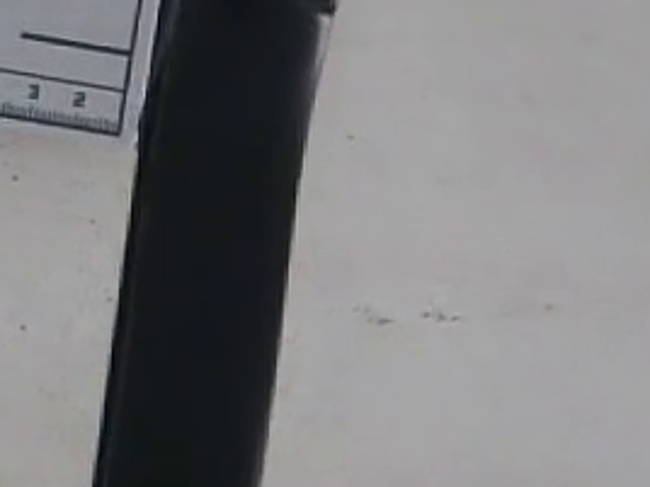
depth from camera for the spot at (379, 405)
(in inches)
Its depth is about 12.5 inches.
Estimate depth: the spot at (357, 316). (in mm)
Estimated at 314 millimetres.
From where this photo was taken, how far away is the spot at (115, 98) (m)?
I'd say 0.261 metres.
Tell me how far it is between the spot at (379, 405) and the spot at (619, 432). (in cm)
It's about 6.4 centimetres.
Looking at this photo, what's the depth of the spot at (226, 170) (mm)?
About 119 millimetres from the camera.
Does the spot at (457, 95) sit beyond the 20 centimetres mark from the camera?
Yes.
